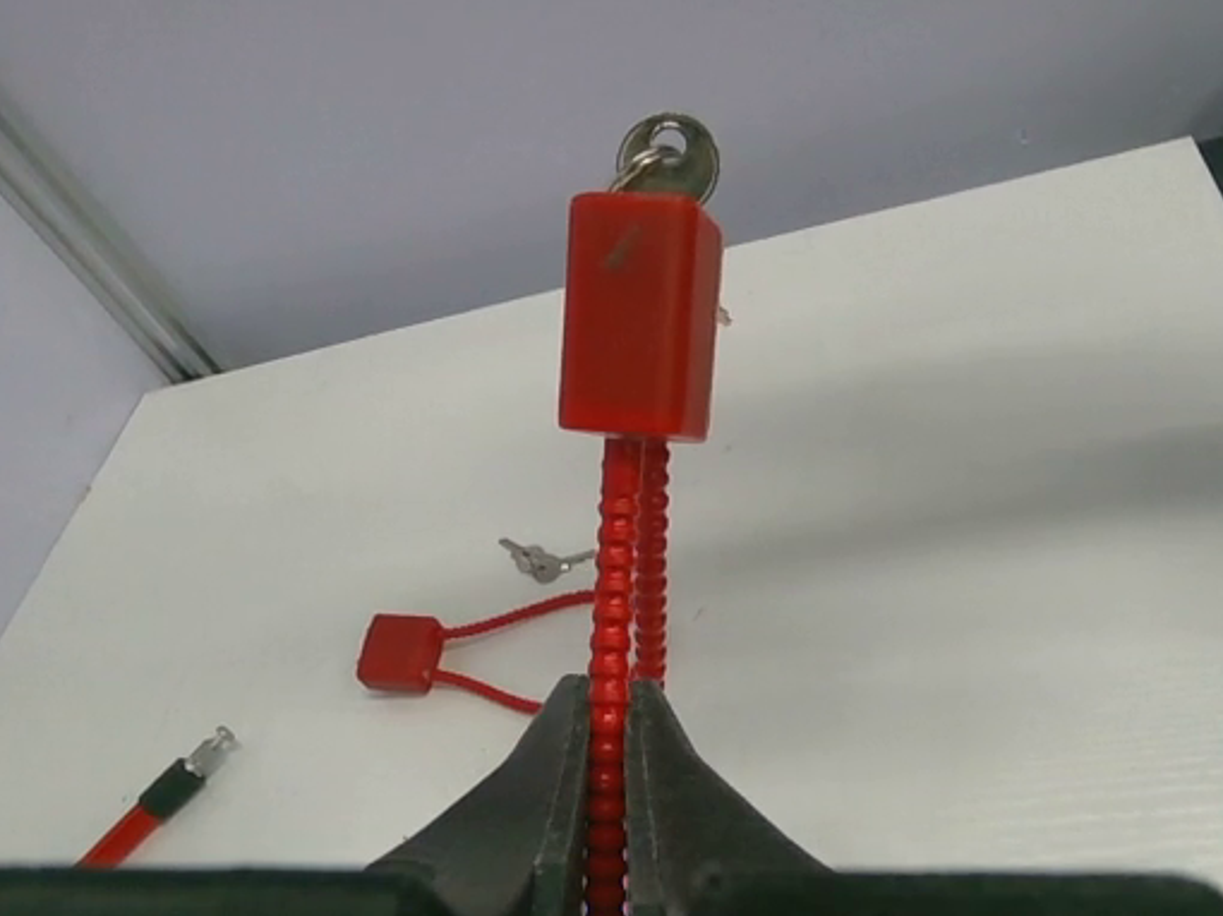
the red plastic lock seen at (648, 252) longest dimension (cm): 3.0
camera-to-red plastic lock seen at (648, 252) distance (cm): 11.7
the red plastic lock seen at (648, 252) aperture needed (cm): 2.0
